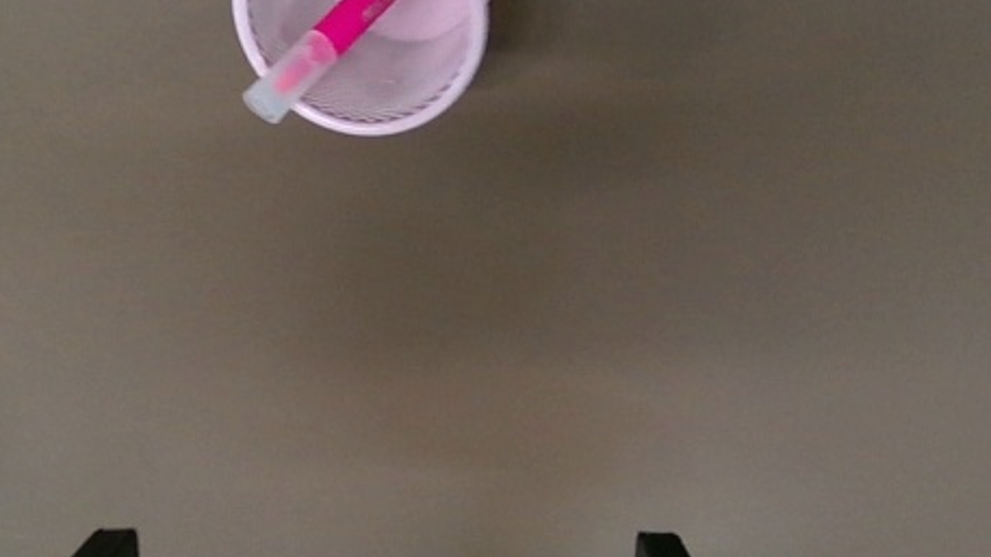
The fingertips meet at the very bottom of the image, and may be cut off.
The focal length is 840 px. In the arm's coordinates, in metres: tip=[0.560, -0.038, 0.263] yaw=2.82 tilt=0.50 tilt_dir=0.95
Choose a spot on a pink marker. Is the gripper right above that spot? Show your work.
Pink marker: pixel (295, 72)
Going straight down, the gripper lands at: (509, 57)
Offset right in the image ≈ -0.070 m
Offset up in the image ≈ 0.026 m
Image right, in the arm's axes = (cos(yaw), sin(yaw)) = (cos(2.82), sin(2.82)) = (-0.949, 0.316)
Image up, in the arm's axes = (-sin(yaw), cos(yaw)) = (-0.316, -0.949)
Move = offset right × image right + offset up × image up = -0.070 × (-0.949, 0.316) + 0.026 × (-0.316, -0.949) = (0.058, -0.047) m
Target = tip + move = (0.560, -0.038) + (0.058, -0.047) = (0.618, -0.085) m
Length of the move = √(0.058² + (-0.047)²) = 0.075 m
Lined up (within 0.02 m)? 0.075 ≥ 0.02, so no
